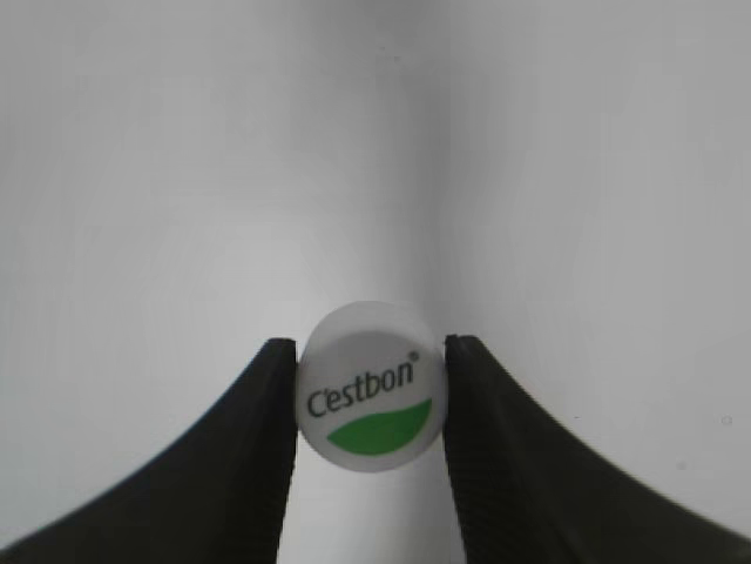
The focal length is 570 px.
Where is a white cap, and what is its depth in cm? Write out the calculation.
Position in the image: (371, 401)
Edge pixels: (296, 387), (446, 387)
Size in pixels = 446 - 296 = 150 px
True size ≈ 2.8 cm
Depth = focal length × true size / size in pixels = 570 × 2.8 / 150 = 10.6 cm
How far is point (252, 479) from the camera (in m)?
0.079
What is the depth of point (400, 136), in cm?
27.6
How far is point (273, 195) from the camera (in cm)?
27.8
